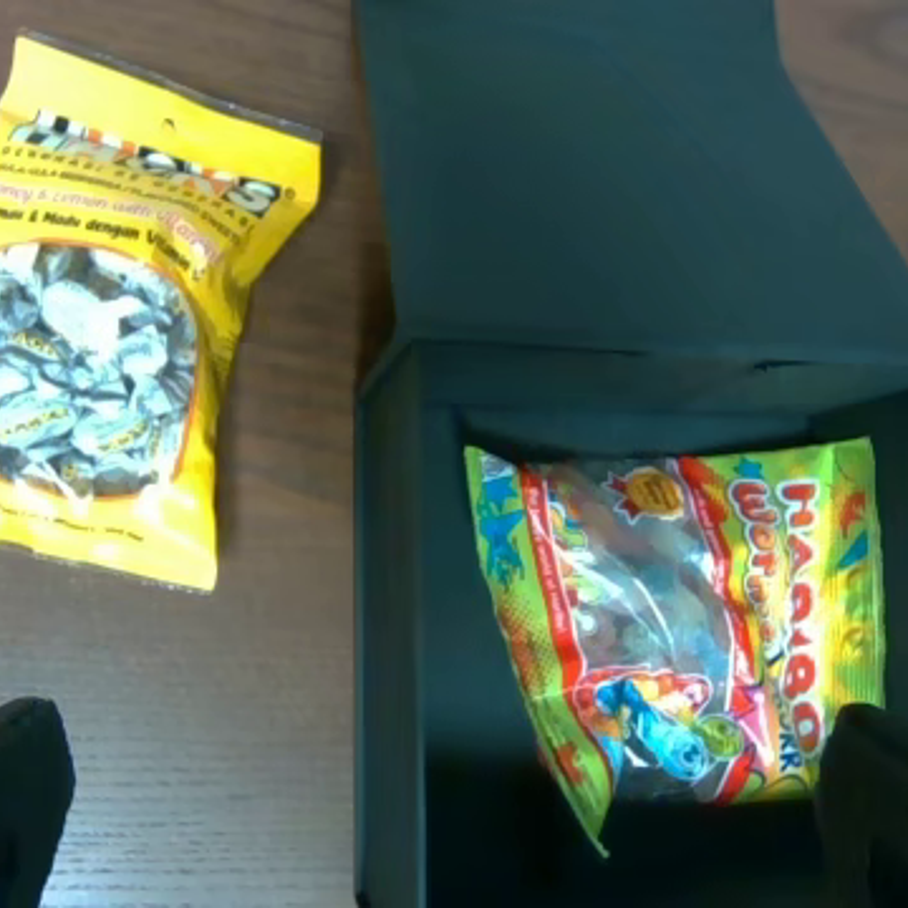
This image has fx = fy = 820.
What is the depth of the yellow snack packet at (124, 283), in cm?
26.4
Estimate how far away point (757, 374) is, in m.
0.28
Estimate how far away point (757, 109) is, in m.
0.35
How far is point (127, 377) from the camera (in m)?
0.26
